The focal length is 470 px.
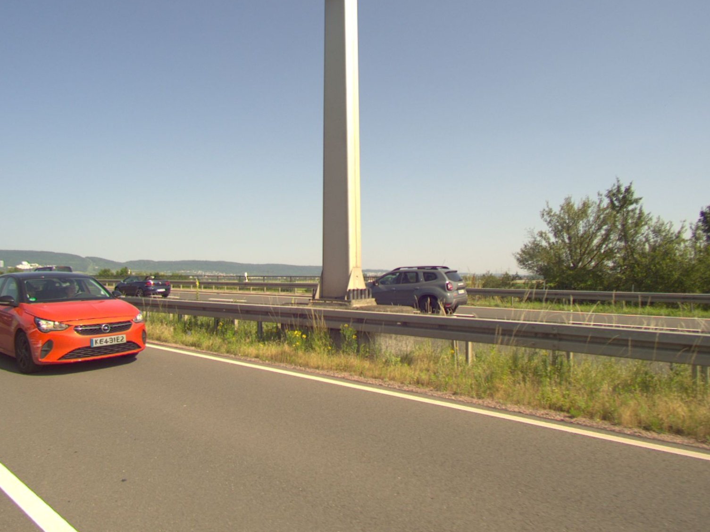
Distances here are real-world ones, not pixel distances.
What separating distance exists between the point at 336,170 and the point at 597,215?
18.9 metres

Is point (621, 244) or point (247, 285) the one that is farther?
point (247, 285)

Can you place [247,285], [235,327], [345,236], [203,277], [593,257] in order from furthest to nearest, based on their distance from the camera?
[203,277], [247,285], [593,257], [235,327], [345,236]

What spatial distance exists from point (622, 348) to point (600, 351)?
20cm

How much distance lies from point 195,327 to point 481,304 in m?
8.68

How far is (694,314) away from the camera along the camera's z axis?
16694mm

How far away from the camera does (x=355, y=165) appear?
801 centimetres

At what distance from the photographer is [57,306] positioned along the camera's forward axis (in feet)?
26.5

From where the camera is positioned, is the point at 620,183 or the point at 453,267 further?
the point at 620,183

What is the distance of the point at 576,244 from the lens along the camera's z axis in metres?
24.6

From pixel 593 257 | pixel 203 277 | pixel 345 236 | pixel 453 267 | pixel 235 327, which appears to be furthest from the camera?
pixel 203 277

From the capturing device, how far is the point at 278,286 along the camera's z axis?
93.0ft

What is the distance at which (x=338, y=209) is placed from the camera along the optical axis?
8013 millimetres

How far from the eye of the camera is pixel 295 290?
28101mm

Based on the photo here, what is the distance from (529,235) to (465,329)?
19.0 metres

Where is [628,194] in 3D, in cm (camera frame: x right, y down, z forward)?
(1146, -291, 2079)

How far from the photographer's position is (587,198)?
78.6 ft

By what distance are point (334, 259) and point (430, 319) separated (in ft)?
7.28

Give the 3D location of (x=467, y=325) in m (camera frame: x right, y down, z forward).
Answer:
(1.44, 0.75, 6.27)

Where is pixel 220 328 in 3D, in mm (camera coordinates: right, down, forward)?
(-2882, 1295, 9862)

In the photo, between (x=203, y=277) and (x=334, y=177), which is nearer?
(x=334, y=177)

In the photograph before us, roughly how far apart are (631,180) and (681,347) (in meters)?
17.8

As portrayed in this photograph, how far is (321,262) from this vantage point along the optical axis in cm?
823
